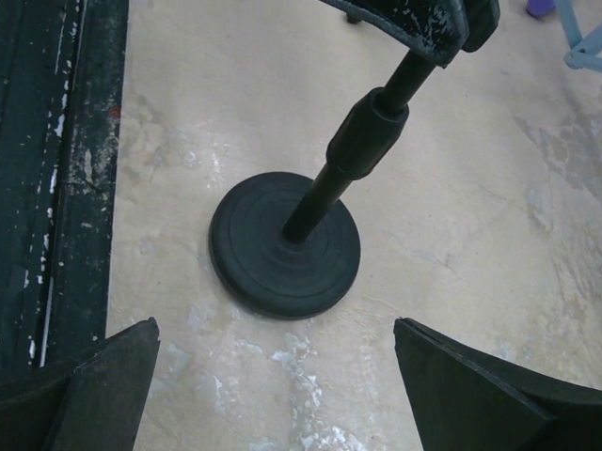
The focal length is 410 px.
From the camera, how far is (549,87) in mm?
440

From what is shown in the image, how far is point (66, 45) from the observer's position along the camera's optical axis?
31.8cm

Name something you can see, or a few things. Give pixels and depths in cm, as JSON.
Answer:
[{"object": "round-base mic holder", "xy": [286, 246], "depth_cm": 28.7}]

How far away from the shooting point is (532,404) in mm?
69

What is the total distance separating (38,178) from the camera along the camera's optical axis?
0.274 metres

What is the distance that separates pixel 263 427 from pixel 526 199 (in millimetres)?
298

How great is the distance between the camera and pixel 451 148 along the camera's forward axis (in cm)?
37.6

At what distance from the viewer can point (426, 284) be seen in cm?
32.1

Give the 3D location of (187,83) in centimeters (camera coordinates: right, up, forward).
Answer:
(-9.4, 11.8, 33.4)

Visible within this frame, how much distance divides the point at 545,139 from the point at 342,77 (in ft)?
0.689

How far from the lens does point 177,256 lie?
0.281 m

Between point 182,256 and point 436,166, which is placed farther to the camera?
point 436,166

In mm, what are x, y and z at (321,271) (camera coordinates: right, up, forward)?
(14, -32, 289)

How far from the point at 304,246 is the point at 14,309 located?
0.189m

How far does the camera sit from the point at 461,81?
41.1cm

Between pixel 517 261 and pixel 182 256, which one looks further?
pixel 517 261

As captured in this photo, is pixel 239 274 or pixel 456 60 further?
pixel 456 60

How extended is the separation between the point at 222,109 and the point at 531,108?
0.311 m
